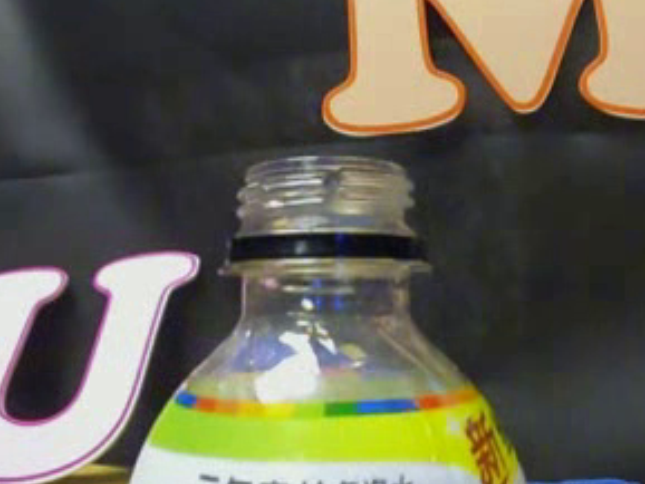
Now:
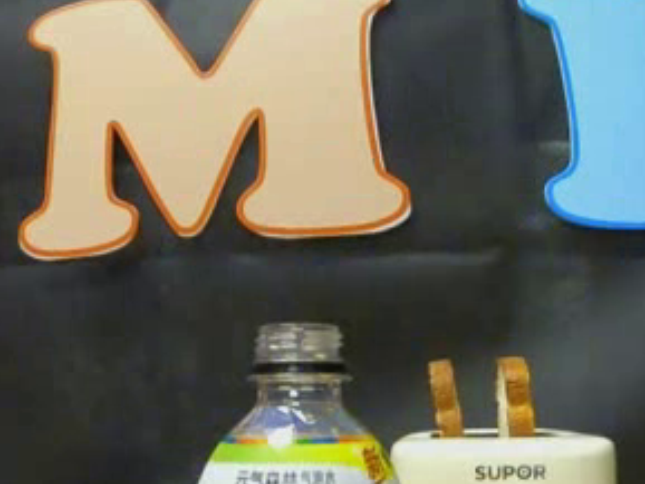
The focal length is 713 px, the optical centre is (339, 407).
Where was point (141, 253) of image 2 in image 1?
[466, 130]
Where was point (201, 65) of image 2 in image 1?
out of view
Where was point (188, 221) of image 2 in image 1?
[524, 96]
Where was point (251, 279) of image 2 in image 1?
[594, 163]
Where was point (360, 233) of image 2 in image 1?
out of view
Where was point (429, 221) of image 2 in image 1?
out of view
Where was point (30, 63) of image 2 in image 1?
out of view
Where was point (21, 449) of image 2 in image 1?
hidden
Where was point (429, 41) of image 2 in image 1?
out of view
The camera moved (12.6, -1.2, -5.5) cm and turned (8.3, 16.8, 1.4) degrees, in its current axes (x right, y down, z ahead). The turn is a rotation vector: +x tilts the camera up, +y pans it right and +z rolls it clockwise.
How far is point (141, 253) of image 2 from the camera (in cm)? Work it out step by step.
Same point in image 1: (466, 130)
Lens distortion: too large to triangulate
Estimated depth ~ 66.3 cm
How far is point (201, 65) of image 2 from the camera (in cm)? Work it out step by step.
Same point in image 1: out of view, so can't triangulate
Estimated depth ~ 64.8 cm
